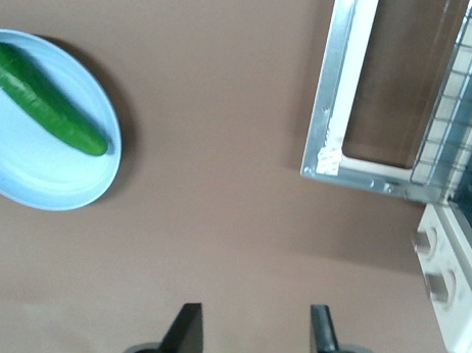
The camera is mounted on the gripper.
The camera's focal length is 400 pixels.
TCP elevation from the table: 33.6 centimeters
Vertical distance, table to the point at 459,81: 4.3 centimeters
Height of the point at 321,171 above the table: 3.6 centimeters
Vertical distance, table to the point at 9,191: 1.9 centimeters
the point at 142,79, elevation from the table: 0.0 centimeters
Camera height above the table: 44.9 centimeters
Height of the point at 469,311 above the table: 20.2 centimeters
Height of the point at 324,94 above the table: 3.3 centimeters
